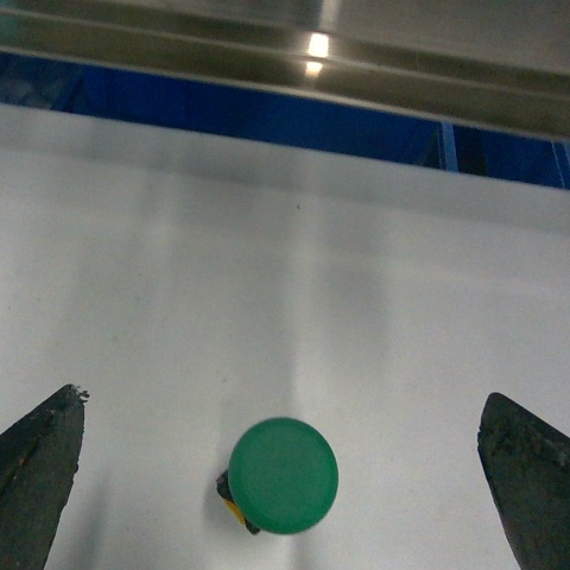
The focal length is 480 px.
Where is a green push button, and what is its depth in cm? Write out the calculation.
Location: (283, 474)
Endpoints: (240, 437), (321, 519)
Apparent span = sqrt((321 - 240)^2 + (519 - 437)^2) = 115 px
Actual span ≈ 3.7 cm
Distance = focal length * actual span / apparent span = 480 * 3.7 / 115 = 15.4 cm
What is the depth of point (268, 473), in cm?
15.9
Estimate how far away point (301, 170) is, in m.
0.310
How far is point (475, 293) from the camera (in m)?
0.280
